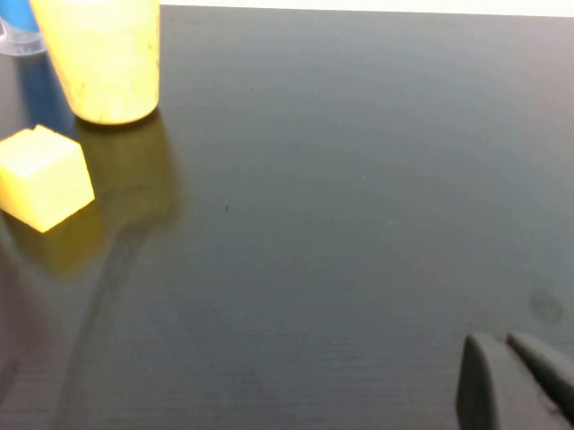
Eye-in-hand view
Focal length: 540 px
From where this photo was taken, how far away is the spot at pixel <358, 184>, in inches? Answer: Close to 12.8 in.
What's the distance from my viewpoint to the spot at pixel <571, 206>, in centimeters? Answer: That's 31.4 cm.
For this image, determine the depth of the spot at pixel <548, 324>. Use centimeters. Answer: Looks like 24.6 cm.
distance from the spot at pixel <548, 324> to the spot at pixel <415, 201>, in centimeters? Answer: It comes to 9.9 cm.
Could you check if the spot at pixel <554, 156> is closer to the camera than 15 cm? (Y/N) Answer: N.
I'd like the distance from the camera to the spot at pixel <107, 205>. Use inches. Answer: Estimated at 11.8 in.
